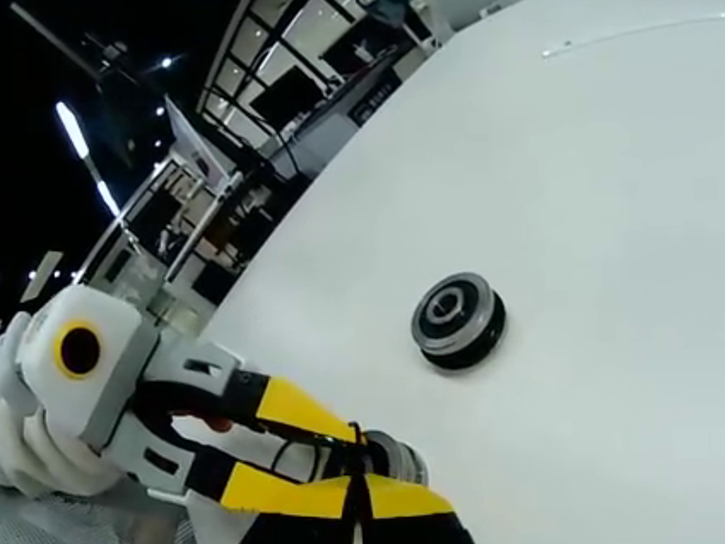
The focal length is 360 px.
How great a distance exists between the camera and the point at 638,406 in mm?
83

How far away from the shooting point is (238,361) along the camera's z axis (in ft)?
0.517

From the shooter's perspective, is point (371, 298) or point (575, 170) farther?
point (371, 298)

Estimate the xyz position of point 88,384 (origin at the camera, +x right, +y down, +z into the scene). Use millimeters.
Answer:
(-130, 50, 128)

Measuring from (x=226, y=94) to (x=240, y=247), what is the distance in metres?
2.623

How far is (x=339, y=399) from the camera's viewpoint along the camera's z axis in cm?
19.4

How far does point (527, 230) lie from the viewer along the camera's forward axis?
17.6 cm

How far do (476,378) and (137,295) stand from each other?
5415 millimetres

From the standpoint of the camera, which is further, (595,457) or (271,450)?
(271,450)

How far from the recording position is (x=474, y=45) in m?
0.606

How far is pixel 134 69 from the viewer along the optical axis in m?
0.620

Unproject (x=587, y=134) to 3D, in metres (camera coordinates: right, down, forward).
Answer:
(0.144, -0.091, 0.187)

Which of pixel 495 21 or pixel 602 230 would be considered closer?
pixel 602 230

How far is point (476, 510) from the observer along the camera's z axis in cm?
9.9

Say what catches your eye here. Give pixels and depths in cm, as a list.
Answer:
- metal wheel (392, 457): 11.9 cm

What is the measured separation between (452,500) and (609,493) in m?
0.057

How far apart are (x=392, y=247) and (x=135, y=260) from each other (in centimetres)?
539.9

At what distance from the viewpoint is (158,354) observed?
169 mm
